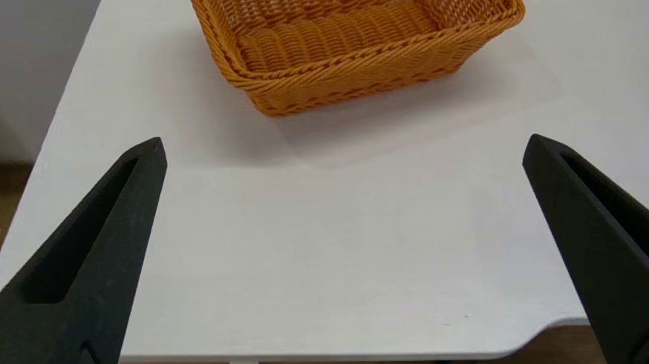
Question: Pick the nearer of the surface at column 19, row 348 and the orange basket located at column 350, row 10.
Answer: surface at column 19, row 348

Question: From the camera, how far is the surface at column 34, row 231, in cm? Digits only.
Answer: 38.8

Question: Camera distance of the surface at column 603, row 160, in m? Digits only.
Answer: 0.463

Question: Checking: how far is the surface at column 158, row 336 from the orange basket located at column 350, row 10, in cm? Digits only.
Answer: 40.7

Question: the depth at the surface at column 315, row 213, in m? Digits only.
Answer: 0.416

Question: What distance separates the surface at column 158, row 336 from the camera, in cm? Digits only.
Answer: 35.1

